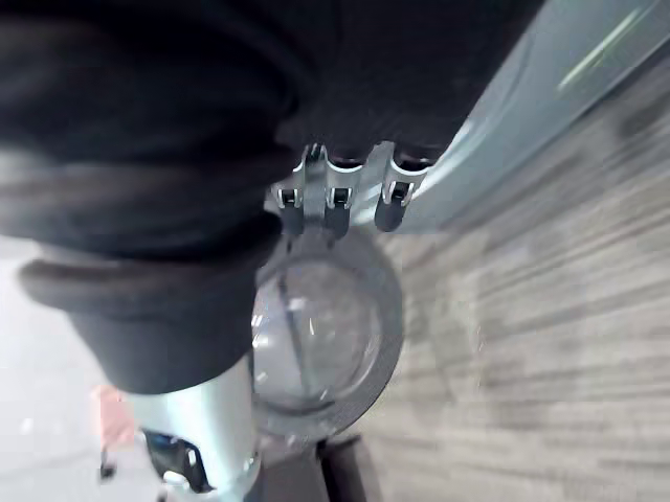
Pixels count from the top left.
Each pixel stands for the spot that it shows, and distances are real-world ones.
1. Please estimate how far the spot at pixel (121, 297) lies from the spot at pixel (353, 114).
0.062 m.
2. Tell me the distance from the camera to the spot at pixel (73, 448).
1.208 m.
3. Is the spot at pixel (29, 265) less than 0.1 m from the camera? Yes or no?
Yes.
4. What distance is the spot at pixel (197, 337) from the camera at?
0.090 m.
